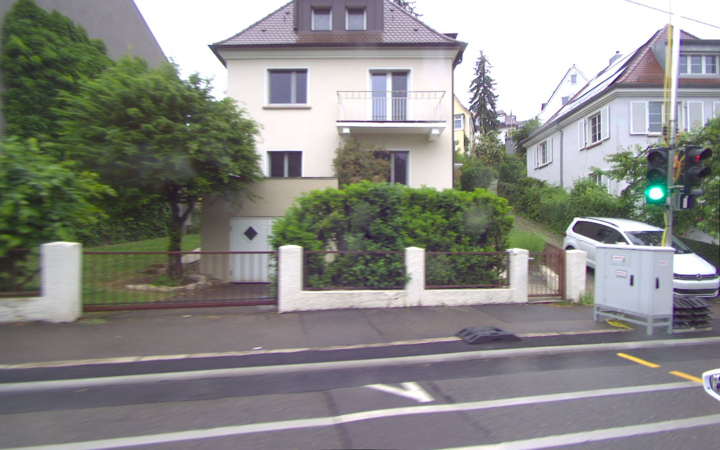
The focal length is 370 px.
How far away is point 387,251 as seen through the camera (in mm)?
7304

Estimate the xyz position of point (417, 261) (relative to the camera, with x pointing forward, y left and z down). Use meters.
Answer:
(7.20, -1.08, 0.64)

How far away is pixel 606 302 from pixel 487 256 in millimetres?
2307

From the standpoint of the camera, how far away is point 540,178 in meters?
20.9

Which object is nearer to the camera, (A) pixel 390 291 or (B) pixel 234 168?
(A) pixel 390 291

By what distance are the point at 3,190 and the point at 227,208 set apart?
641 cm

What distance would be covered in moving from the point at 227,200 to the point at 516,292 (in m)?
8.99

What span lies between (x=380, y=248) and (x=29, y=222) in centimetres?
584

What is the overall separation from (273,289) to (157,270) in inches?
194

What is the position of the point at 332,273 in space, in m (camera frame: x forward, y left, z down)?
(7.26, 0.61, 0.87)

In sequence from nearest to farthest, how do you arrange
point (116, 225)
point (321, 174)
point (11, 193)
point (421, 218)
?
point (11, 193)
point (421, 218)
point (321, 174)
point (116, 225)

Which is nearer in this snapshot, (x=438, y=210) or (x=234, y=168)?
(x=438, y=210)

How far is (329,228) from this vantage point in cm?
799

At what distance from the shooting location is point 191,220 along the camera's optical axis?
2001cm

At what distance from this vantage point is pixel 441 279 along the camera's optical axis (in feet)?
24.9

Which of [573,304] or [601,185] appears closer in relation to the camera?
[573,304]

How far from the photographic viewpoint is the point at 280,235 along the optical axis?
695 centimetres

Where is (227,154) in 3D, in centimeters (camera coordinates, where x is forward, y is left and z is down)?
(1092, 399, -209)

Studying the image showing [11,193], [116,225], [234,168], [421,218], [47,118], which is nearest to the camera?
[11,193]

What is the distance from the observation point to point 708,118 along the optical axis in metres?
9.25

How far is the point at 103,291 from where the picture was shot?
8401 millimetres

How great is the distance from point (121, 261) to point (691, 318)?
47.6 feet

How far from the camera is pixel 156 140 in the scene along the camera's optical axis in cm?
863
